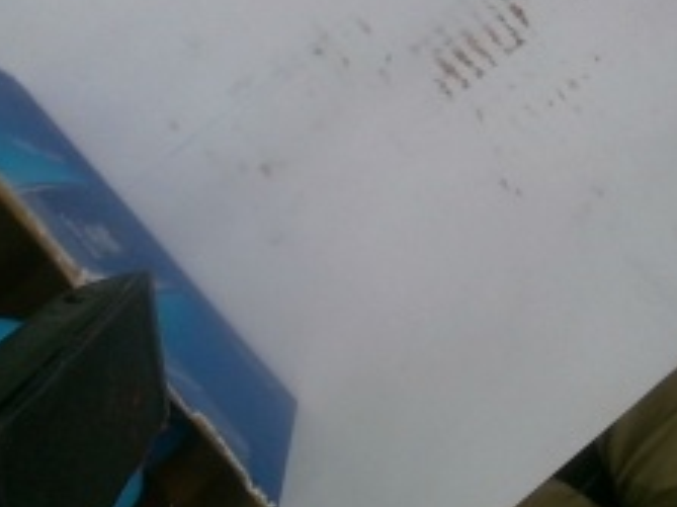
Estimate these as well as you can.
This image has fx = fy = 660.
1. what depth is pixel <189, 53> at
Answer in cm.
39.2 cm
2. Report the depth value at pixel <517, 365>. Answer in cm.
40.2 cm
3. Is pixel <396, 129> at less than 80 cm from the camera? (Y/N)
Y
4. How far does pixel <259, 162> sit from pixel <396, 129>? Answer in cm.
8.4 cm
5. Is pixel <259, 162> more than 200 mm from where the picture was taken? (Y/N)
Y
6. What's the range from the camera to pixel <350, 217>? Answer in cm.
39.6 cm
